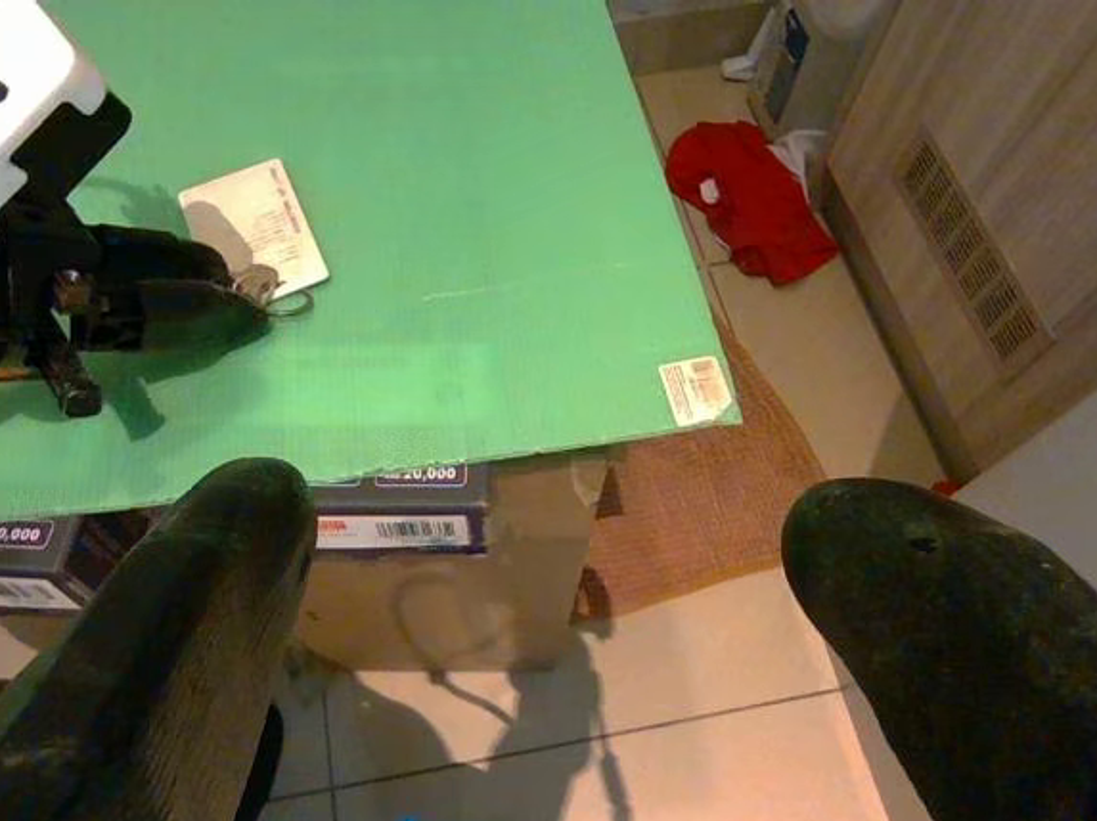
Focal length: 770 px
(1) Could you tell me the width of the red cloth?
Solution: 123 mm
